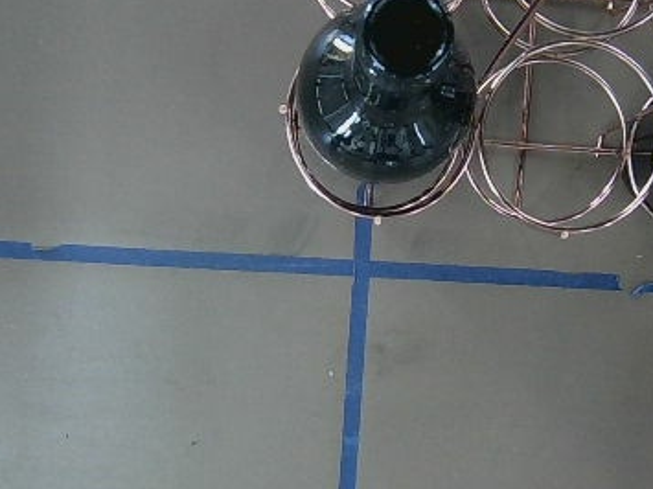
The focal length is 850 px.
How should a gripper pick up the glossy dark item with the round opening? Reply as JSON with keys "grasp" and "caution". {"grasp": "Hold it gently around the narrow neck and lift it straight up out of the ring", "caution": "The surface looks smooth and may be slippery or breakable, so avoid squeezing hard or knocking the wire"}
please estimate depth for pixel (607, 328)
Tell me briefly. Looks like 49.6 cm.
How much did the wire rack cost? I can't tell what the wire rack cost from a photo.
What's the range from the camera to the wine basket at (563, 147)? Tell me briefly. Approximately 48.4 cm.
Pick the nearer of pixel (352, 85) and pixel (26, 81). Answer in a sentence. That would be pixel (352, 85).
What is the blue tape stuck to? The blue tape is stuck on the flat grey surface.
